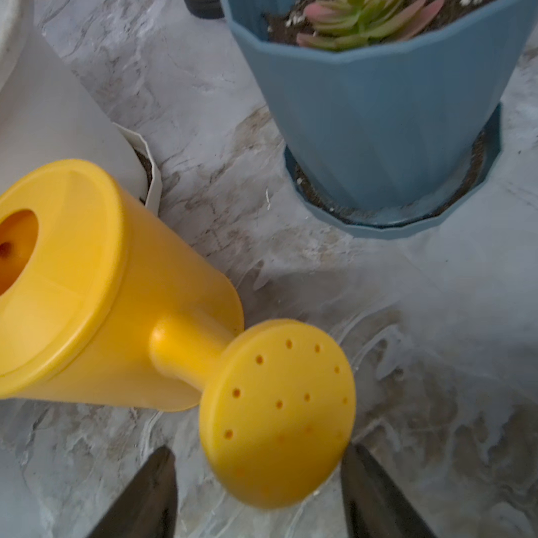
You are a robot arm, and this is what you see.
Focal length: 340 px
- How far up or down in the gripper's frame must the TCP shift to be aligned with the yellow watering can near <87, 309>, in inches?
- Up 1.1 in
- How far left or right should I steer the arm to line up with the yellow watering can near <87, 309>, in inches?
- Left 2.3 in
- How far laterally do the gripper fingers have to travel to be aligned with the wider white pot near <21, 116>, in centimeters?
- Left 12.8 cm
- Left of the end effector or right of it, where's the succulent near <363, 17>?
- Right
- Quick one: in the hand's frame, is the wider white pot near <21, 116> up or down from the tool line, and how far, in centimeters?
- Up 7.7 cm
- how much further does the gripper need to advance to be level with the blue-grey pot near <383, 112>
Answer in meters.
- Approx. 0.079 m
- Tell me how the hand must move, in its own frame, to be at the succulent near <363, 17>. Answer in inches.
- Right 1.8 in, up 4.6 in, forward 5.1 in
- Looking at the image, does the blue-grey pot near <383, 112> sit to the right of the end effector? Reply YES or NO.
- YES
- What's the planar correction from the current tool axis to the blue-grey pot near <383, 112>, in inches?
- Right 1.8 in, up 3.2 in
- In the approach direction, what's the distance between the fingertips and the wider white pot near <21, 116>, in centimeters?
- Approx. 12.7 cm
